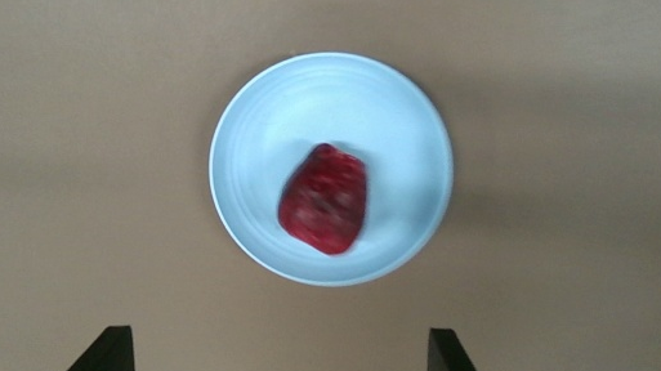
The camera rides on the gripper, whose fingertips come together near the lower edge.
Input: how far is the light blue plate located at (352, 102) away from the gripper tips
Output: 27.7 centimetres
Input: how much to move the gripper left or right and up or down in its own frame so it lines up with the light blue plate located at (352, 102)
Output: right: 4.3 centimetres, up: 9.5 centimetres
